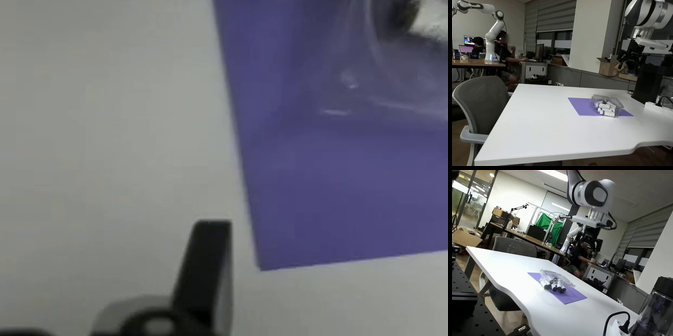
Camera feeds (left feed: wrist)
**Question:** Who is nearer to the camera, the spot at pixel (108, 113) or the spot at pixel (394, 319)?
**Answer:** the spot at pixel (108, 113)

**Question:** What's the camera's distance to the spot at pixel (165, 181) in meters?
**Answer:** 0.440 m

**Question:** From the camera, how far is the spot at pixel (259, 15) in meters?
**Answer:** 0.390 m

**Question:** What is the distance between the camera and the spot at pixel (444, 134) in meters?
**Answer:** 0.423 m

